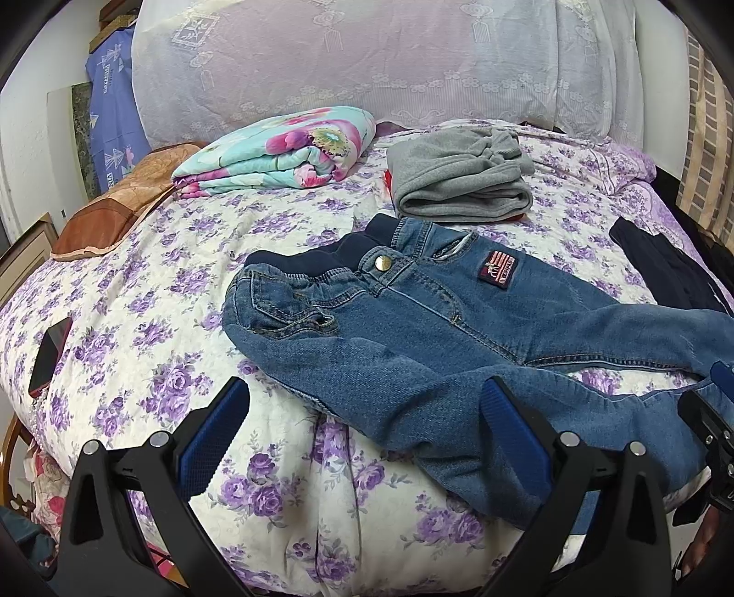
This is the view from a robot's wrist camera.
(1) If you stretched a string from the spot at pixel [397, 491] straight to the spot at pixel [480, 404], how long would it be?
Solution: 8.3 cm
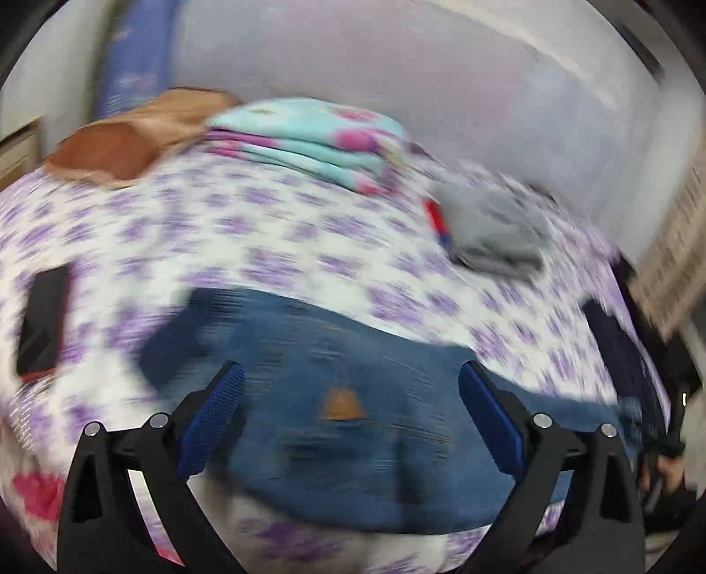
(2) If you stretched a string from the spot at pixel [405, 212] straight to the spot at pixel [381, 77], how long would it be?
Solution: 54.4 cm
